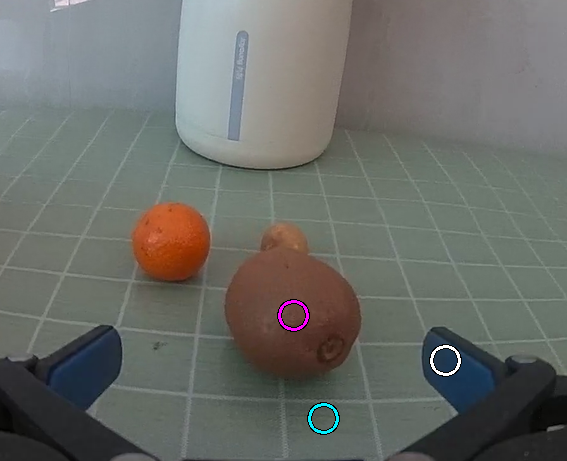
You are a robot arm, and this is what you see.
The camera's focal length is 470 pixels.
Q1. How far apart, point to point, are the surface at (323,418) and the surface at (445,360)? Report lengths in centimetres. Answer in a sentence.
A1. As the crow flies, the surface at (323,418) to the surface at (445,360) is 7.5 centimeters.

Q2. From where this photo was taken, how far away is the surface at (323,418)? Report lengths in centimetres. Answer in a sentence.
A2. The distance between the lens and the surface at (323,418) is 17.1 centimeters.

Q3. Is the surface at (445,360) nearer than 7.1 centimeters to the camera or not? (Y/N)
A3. N

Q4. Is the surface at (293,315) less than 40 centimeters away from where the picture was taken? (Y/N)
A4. Y

